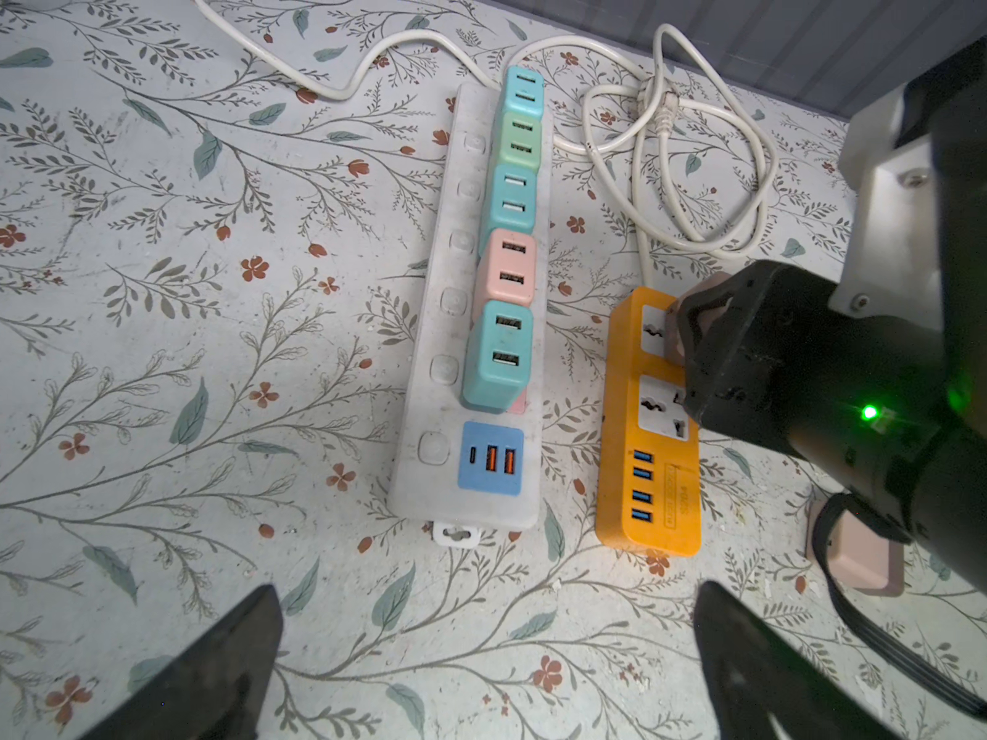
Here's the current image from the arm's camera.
To drag the orange power strip near (x=648, y=486) away from the white power strip near (x=426, y=494), should I pull it rightward in the picture? -> Yes.
With a barrier placed midway between the orange power strip near (x=648, y=486) and the white power strip near (x=426, y=494), which side of it in the image, left or right, would the arm reach to grab the orange power strip near (x=648, y=486)? -> Right.
